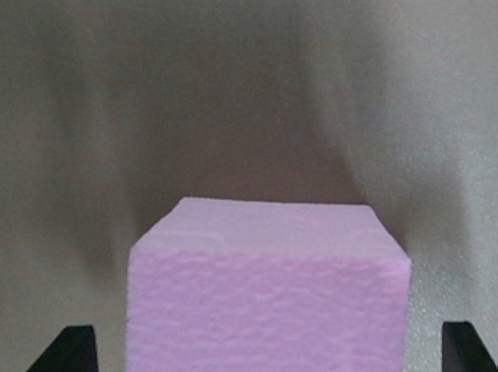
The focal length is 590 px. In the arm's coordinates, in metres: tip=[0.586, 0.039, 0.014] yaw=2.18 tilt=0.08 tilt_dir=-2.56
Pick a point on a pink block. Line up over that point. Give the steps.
Pink block: at (267, 306)
Where the gripper would land: (270, 331)
Gap right in the picture ≈ 0.001 m
Gap up in the picture ≈ 0.021 m
Picture right, in the arm's axes = (cos(yaw), sin(yaw)) = (cos(2.18), sin(2.18)) = (-0.572, 0.820)
Picture up, in the arm's axes = (-sin(yaw), cos(yaw)) = (-0.820, -0.572)
Move = gap right × picture right + gap up × picture up = 0.001 × (-0.572, 0.820) + 0.021 × (-0.820, -0.572) = (-0.018, -0.011) m
Target = tip + move = (0.586, 0.039) + (-0.018, -0.011) = (0.568, 0.028) m
Distance to move = √((-0.018)² + (-0.011)²) = 0.021 m
Already lined up (within 0.02 m)? 0.021 ≥ 0.02, so no
